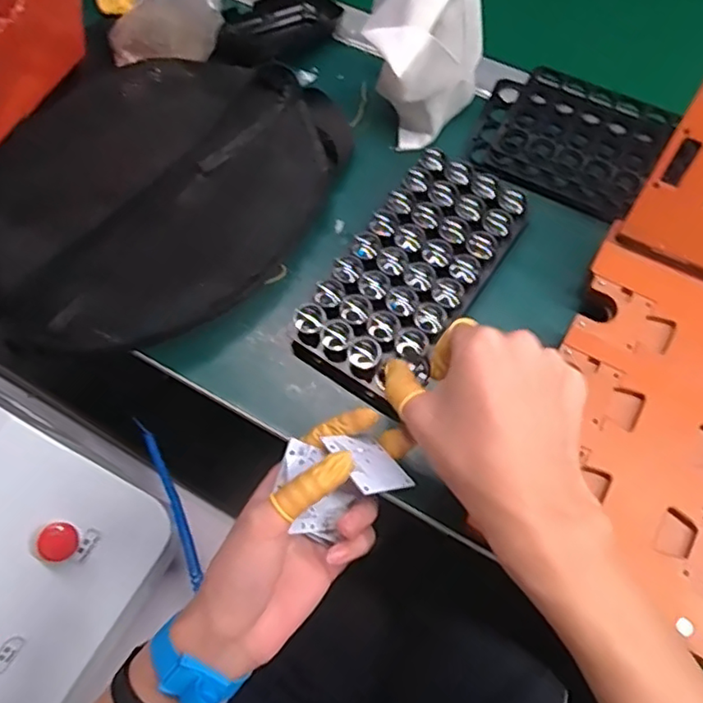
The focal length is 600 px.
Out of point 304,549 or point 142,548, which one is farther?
point 142,548

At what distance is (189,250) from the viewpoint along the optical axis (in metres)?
0.470

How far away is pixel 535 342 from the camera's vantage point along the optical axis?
0.316 m

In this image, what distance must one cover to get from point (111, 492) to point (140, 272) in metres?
0.185

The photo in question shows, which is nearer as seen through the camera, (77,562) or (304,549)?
(304,549)

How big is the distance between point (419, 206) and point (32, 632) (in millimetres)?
448

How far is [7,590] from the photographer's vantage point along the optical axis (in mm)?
463

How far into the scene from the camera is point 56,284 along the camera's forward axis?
457mm

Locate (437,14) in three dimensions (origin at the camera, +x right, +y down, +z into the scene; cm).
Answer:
(6.0, -23.7, 42.3)

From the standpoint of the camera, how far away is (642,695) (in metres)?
0.260

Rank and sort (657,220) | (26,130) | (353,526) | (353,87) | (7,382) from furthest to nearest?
1. (7,382)
2. (353,87)
3. (26,130)
4. (657,220)
5. (353,526)

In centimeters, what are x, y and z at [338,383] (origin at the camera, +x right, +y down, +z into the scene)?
(-0.9, 2.4, 44.2)

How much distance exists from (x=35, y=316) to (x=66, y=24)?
0.759ft

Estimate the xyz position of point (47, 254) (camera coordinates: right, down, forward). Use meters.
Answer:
(-0.232, -0.074, 0.459)

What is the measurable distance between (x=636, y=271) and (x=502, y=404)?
20.3cm

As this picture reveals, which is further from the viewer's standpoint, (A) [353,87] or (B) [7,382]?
(B) [7,382]

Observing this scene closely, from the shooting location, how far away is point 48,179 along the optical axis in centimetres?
46.2

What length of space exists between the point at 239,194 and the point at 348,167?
0.095 metres

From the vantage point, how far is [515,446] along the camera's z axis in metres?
0.286

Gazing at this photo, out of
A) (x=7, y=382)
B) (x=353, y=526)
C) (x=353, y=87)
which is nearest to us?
(x=353, y=526)

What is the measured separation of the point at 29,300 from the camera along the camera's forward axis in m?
0.449

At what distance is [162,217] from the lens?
47.4 cm

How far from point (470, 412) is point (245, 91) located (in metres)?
0.341
